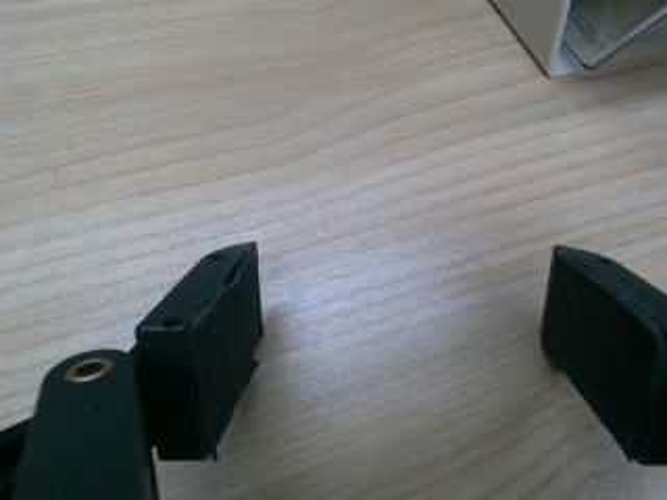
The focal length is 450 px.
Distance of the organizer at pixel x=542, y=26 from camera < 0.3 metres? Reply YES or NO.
YES.
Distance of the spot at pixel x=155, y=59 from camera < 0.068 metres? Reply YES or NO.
NO.
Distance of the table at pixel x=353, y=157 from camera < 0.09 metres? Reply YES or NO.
NO.
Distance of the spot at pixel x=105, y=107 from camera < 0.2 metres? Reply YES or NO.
YES.
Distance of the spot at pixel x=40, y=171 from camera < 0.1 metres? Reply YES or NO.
NO.
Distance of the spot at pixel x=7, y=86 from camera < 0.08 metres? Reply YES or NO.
NO.
